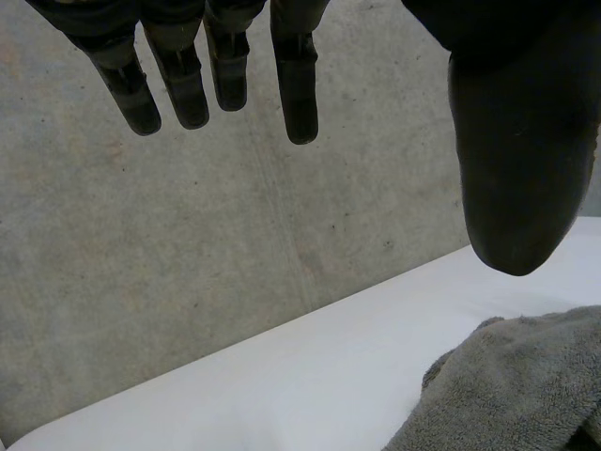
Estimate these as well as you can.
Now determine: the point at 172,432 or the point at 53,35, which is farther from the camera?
The point at 53,35.

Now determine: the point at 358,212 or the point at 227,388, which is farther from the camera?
The point at 358,212.

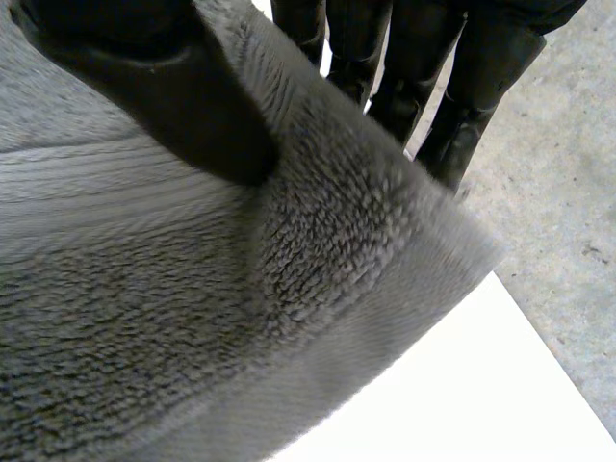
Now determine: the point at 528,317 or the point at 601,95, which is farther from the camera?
The point at 528,317.

